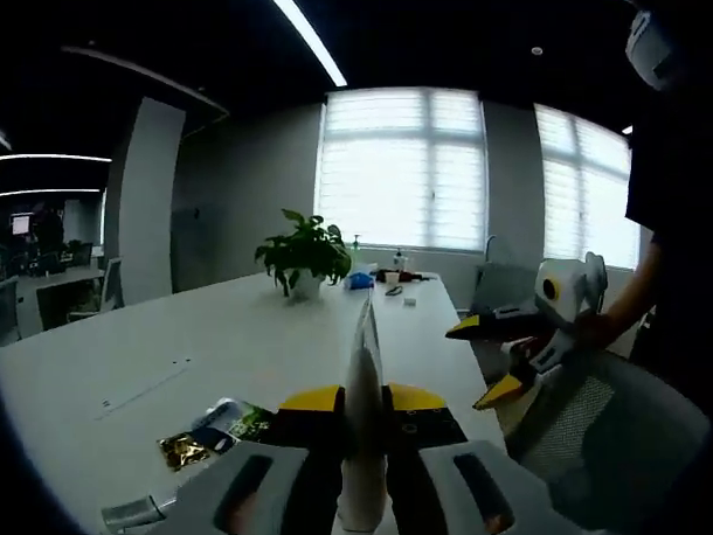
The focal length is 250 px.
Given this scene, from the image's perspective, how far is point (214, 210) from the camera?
2.900 meters

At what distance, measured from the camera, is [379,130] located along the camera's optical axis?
7.702ft

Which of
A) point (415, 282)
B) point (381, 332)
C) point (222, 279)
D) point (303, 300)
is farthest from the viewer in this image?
point (222, 279)

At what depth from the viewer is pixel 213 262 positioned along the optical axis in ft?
9.734

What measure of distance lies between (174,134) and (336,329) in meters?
3.222

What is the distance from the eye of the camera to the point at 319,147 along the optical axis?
250.0 cm

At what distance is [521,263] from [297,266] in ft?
7.136

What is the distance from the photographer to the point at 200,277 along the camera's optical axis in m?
3.056

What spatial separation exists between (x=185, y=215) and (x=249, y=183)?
1.352 m

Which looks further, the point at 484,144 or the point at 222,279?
the point at 222,279

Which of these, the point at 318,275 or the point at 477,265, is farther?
the point at 477,265

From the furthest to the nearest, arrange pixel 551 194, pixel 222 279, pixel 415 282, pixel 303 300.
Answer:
pixel 222 279 → pixel 551 194 → pixel 415 282 → pixel 303 300

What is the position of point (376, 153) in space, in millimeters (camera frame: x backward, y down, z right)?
(-2385, -1192, 206)

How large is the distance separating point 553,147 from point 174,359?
3.306 metres

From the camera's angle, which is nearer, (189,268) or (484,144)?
(484,144)

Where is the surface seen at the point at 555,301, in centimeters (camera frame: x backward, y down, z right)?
(-18.8, 3.4, 20.1)

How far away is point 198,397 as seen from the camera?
30.9 centimetres

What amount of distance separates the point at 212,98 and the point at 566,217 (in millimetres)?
4390

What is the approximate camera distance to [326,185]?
255.7 cm

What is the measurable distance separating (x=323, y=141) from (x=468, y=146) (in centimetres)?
157.4

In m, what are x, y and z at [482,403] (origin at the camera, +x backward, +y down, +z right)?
(-0.180, 0.125, 0.115)

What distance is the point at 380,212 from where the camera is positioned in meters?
2.441

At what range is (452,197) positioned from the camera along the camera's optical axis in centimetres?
224.0
